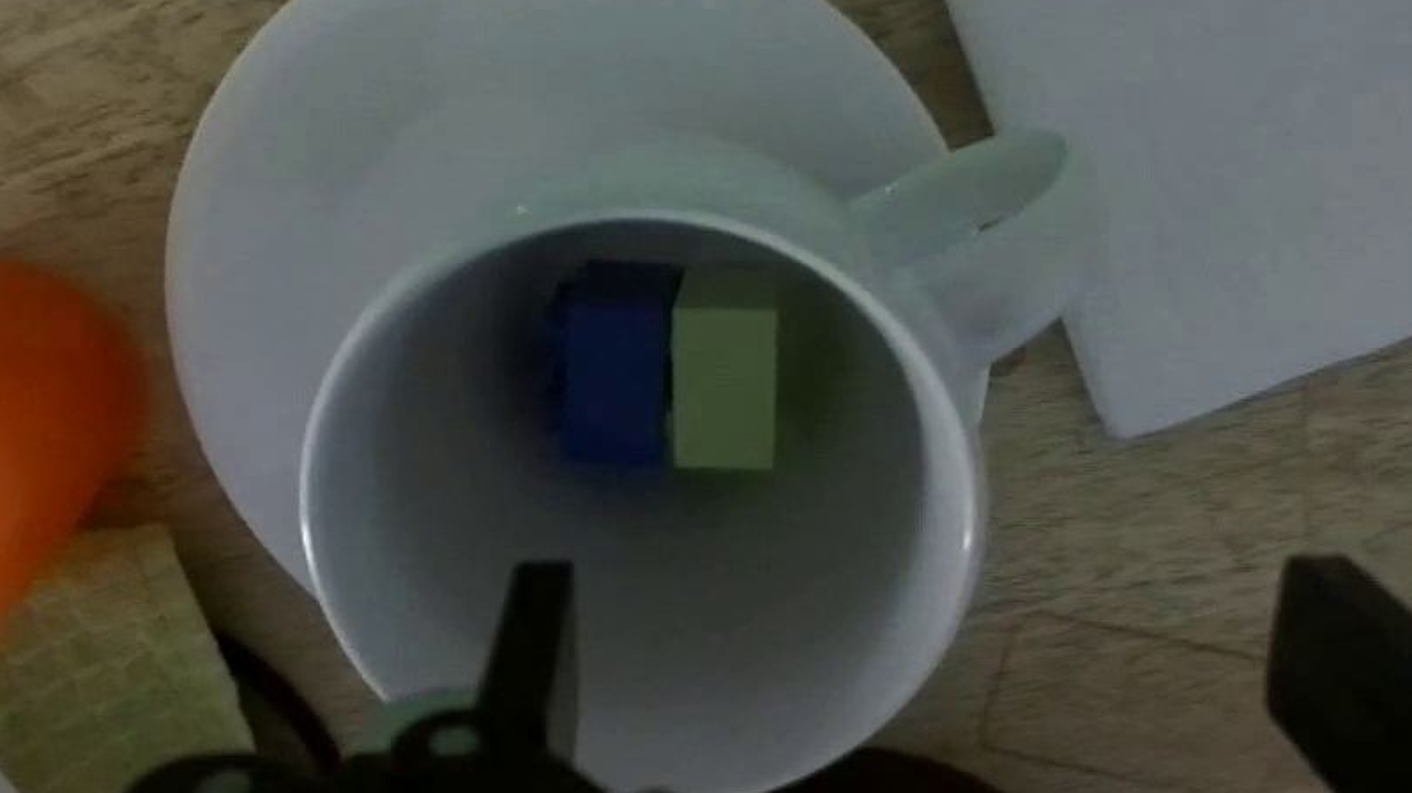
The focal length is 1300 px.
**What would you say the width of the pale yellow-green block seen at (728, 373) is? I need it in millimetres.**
~19 mm

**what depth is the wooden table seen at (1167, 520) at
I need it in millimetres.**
~293 mm

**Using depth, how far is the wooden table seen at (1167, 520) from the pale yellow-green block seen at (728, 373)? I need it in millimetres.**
~119 mm

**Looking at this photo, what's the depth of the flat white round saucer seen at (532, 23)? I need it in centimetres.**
~24.7 cm

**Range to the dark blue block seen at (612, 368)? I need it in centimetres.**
~23.9 cm

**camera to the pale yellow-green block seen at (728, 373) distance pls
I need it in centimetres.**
~23.7 cm

